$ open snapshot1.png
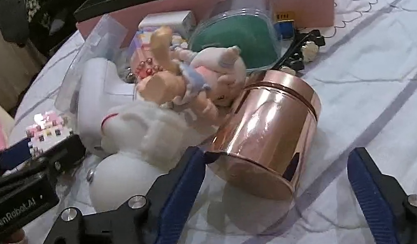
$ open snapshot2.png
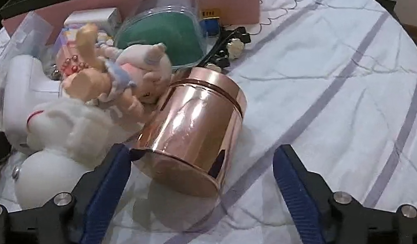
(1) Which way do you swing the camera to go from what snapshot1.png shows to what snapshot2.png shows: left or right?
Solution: right
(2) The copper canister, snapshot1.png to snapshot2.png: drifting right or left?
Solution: left
